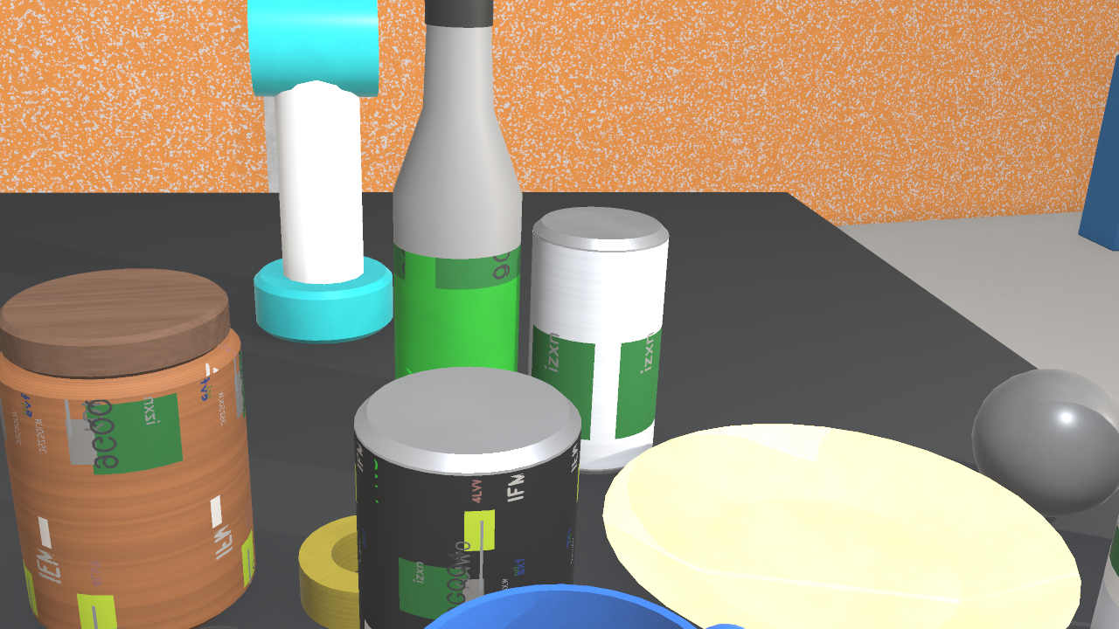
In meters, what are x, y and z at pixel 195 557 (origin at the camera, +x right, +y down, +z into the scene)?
(-0.134, 0.089, 0.398)

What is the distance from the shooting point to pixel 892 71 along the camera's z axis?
334.1cm

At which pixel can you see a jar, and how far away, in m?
(127, 449), 0.371 m

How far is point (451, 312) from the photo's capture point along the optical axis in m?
0.493

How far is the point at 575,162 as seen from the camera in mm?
3114

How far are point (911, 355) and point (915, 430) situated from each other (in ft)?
0.374

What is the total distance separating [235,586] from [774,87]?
9.897 feet

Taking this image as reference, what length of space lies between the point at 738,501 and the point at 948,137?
3.269 meters

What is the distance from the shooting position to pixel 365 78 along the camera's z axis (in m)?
0.645

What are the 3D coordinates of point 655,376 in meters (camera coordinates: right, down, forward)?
(0.048, 0.031, 0.539)

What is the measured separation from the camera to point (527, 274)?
0.830m

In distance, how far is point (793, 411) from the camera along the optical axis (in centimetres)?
62.0

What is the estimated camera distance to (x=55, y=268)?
31.49 inches

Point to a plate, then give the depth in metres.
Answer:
(833,535), 0.489 metres

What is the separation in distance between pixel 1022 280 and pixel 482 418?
2.969 m

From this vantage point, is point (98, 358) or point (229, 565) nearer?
point (98, 358)

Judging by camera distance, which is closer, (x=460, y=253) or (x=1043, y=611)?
(x=1043, y=611)

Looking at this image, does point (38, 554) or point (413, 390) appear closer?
point (413, 390)

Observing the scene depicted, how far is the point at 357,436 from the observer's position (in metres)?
0.340
